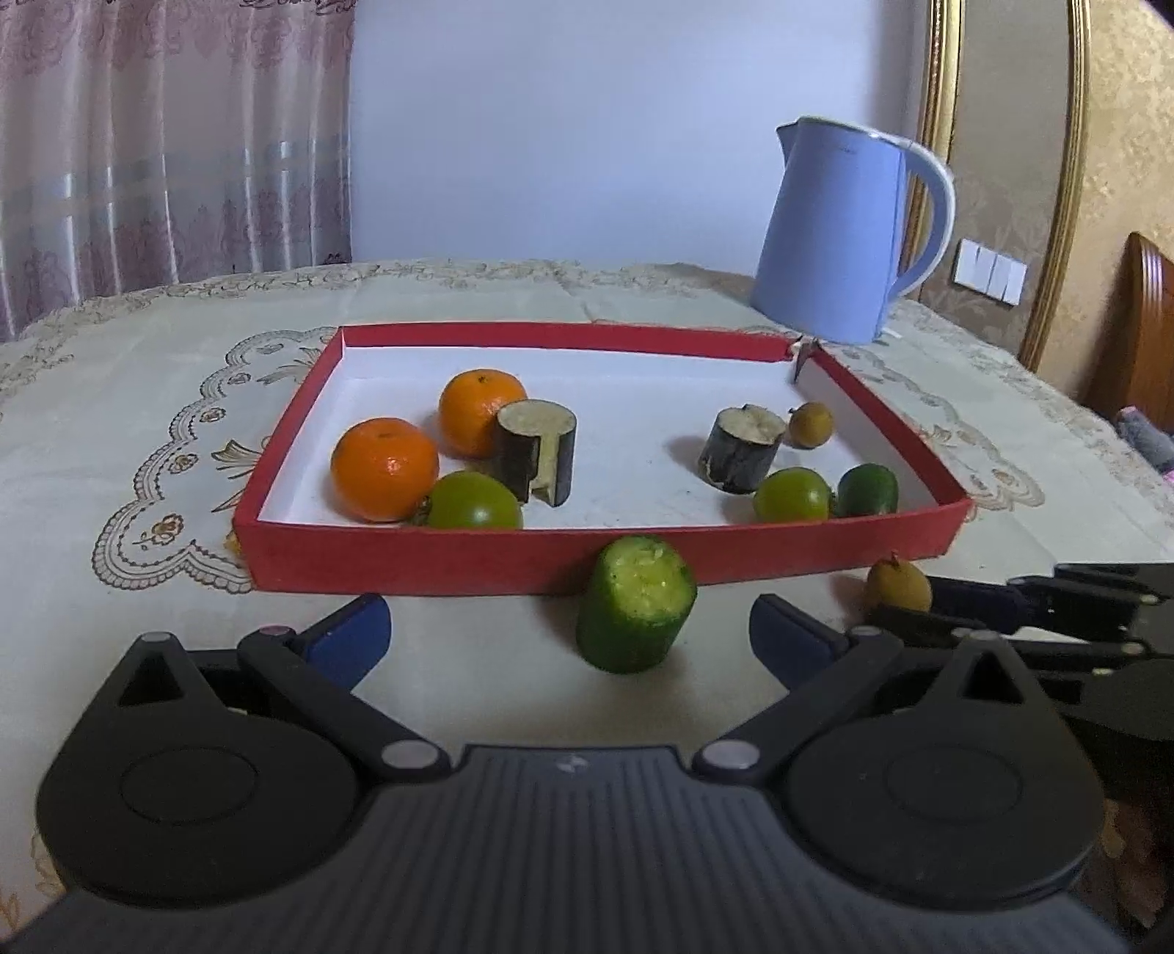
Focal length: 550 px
Measure the width of the green cucumber chunk located at (642, 591) from the image. Answer in a sentence.

The true width of the green cucumber chunk located at (642, 591) is 3.1 cm.

Is the green cucumber chunk located at (642, 591) or the red tray located at (633, 382) the nearer one? Answer in a sentence.

Of the green cucumber chunk located at (642, 591) and the red tray located at (633, 382), the shallower in depth is the green cucumber chunk.

Tell me the distance between the camera and the blue kettle located at (829, 263). Answer in a sentence.

The camera depth at the blue kettle located at (829, 263) is 47.4 cm.

What's the physical length of the green cucumber chunk located at (642, 591)? Answer in a sentence.

The physical length of the green cucumber chunk located at (642, 591) comes to roughly 4.5 cm.

